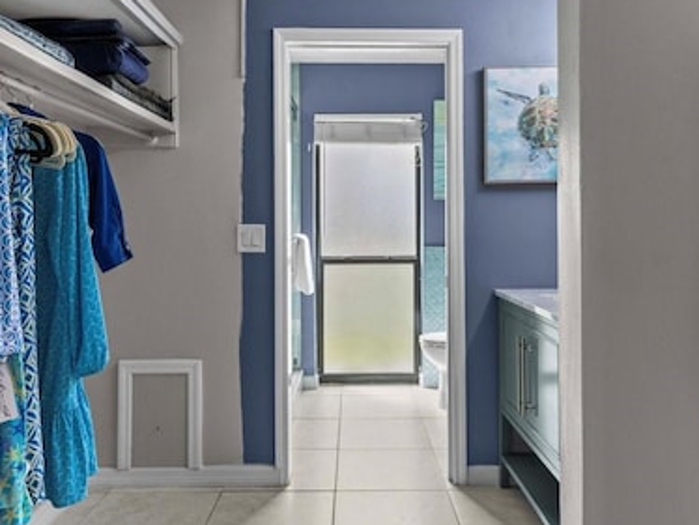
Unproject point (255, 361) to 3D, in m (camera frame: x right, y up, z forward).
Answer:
(-0.42, -0.44, 2.83)

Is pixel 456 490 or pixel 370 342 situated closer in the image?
pixel 456 490

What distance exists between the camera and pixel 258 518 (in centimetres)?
252

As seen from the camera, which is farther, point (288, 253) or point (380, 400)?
point (380, 400)

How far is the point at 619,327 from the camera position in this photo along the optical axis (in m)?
1.12

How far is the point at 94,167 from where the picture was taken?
5.91ft

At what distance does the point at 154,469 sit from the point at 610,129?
2.45 m

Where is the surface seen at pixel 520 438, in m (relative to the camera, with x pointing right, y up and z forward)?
(0.76, -0.78, 2.82)

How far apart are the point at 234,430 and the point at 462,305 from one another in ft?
3.81

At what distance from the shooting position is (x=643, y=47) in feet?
3.59

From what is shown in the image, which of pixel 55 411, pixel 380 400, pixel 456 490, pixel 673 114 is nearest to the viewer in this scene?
pixel 673 114

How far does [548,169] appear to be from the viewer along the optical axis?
2.77 meters

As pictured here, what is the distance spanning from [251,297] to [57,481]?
4.48ft

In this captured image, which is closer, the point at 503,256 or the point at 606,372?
the point at 606,372

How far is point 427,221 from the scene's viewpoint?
182 inches

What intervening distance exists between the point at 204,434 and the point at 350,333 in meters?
1.97

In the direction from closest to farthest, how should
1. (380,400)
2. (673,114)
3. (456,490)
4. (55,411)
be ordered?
(673,114), (55,411), (456,490), (380,400)

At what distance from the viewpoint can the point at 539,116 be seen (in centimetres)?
275

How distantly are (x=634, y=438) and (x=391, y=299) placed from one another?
11.7 feet

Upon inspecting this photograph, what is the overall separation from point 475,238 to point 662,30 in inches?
69.0

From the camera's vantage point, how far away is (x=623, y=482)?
1139mm

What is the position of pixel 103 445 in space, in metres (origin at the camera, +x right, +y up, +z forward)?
(-1.08, -0.80, 2.82)

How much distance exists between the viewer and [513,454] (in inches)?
110
